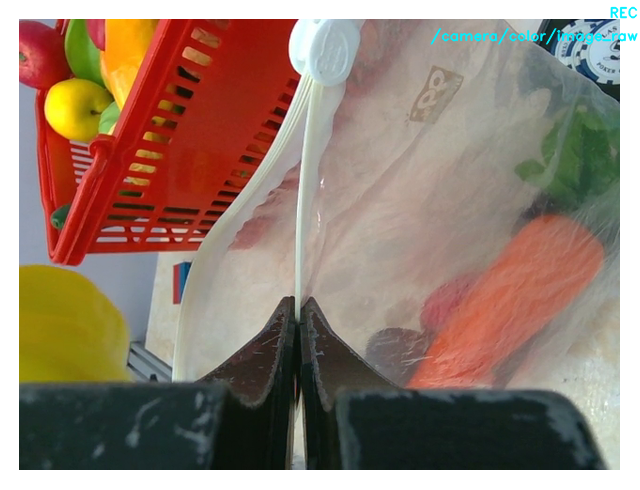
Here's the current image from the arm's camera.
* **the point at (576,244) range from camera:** 23.6 centimeters
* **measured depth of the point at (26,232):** 66.1 centimeters
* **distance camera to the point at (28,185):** 65.6 centimeters
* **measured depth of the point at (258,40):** 32.5 centimeters
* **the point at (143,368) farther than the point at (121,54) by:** 43.4 centimeters
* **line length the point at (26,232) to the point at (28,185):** 7.8 centimeters
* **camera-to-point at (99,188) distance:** 34.0 centimeters
